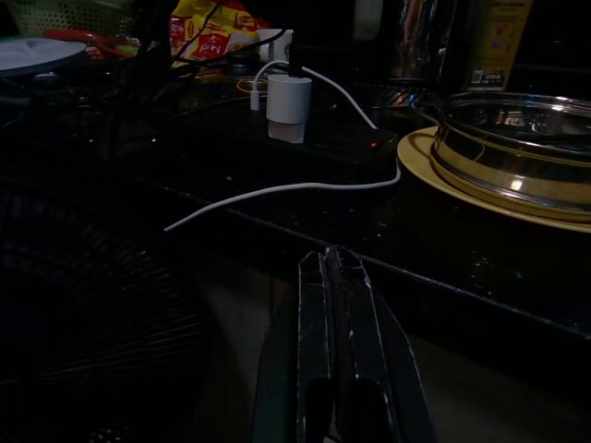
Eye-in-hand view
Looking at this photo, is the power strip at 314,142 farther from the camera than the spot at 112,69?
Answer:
No.
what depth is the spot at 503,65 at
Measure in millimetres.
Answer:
514
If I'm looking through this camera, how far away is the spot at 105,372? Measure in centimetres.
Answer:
32.7
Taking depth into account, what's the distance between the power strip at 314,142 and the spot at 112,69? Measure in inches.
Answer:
19.5
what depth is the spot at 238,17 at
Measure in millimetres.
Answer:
642
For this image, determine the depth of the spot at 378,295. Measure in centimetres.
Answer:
8.5
